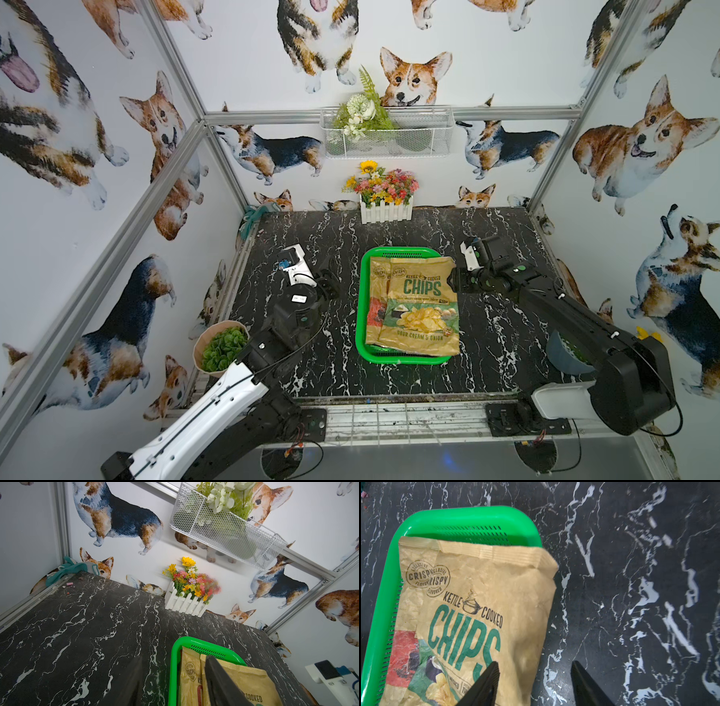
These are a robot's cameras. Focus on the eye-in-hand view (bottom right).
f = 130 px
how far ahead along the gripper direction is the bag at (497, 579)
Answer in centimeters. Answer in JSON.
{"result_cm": 6.8}
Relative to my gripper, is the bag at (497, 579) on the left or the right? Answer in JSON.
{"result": "left"}
